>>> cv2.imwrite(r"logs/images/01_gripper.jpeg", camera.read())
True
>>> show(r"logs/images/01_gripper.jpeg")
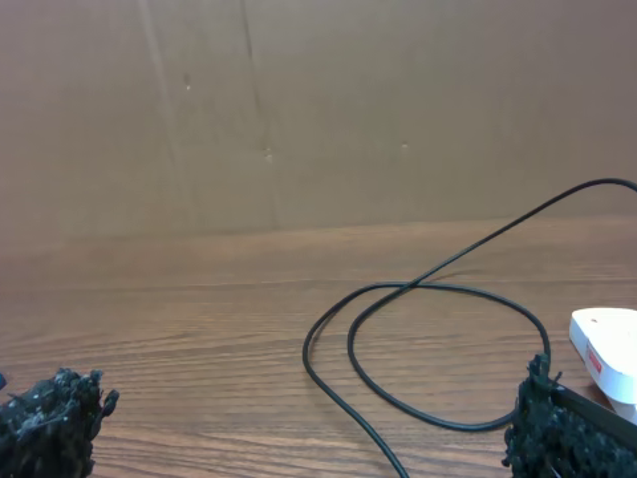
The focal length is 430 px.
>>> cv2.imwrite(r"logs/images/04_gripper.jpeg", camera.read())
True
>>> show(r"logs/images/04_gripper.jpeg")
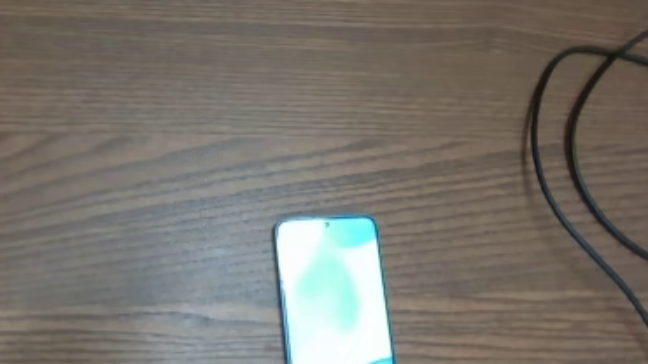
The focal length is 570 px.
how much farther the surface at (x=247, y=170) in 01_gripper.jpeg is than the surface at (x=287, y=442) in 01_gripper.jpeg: 323 mm
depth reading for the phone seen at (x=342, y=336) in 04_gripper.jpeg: 388 mm
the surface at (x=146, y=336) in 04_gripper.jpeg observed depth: 354 mm
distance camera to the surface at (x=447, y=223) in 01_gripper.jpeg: 605 mm
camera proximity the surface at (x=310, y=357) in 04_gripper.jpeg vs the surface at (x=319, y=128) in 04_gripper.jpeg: the surface at (x=310, y=357) in 04_gripper.jpeg
